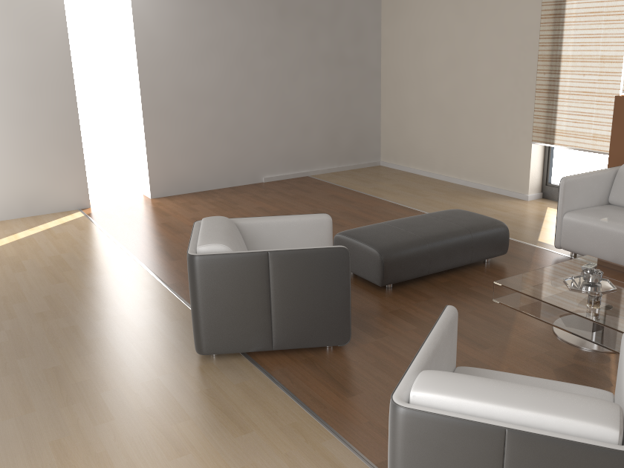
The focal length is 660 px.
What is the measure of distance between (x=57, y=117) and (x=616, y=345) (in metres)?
5.96

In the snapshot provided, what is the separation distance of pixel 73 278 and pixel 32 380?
1690 millimetres

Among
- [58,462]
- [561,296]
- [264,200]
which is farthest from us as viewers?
[264,200]

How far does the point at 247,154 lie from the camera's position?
27.4 ft

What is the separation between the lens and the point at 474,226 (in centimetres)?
515

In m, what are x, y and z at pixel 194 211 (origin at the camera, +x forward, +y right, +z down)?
(7.21, -1.29, -0.25)

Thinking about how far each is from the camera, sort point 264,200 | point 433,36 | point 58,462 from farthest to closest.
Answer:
point 433,36
point 264,200
point 58,462

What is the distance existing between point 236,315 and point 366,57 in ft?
19.9

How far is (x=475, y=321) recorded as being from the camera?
4.26 meters

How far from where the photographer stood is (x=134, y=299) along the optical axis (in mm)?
4780

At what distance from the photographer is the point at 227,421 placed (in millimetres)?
3219

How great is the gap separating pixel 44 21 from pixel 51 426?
499 cm

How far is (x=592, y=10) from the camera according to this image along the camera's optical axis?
6.21 meters

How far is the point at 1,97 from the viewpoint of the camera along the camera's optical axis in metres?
6.77

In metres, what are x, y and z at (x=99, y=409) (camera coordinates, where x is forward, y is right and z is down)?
(3.36, -1.09, 0.90)

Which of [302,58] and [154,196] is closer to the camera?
[154,196]

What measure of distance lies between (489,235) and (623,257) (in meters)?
0.98

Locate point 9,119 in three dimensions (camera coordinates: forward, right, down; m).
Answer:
(6.85, -3.14, -1.19)

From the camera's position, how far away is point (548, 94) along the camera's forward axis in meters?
6.79

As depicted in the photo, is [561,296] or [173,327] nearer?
[561,296]

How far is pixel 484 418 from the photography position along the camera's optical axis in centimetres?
204

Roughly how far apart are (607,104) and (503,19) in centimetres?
160

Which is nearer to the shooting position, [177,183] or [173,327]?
[173,327]
